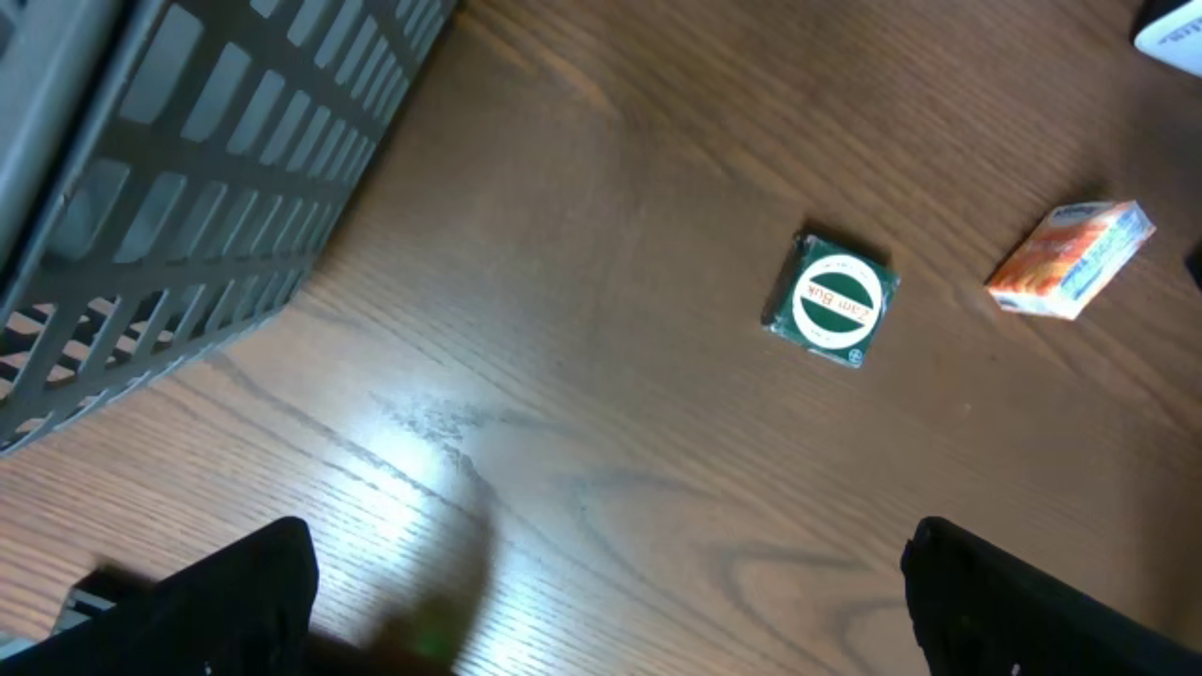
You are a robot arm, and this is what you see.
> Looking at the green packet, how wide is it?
approx. 6.3 cm
